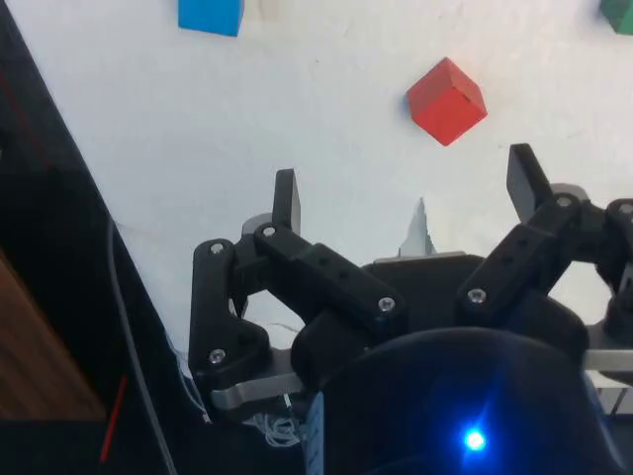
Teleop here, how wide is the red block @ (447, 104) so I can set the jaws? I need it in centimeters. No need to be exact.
roughly 6 centimeters
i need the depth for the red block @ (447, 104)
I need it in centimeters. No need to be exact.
roughly 54 centimeters
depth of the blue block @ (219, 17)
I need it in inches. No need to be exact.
roughly 19 inches
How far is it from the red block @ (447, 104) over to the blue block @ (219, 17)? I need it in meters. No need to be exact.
roughly 0.21 meters
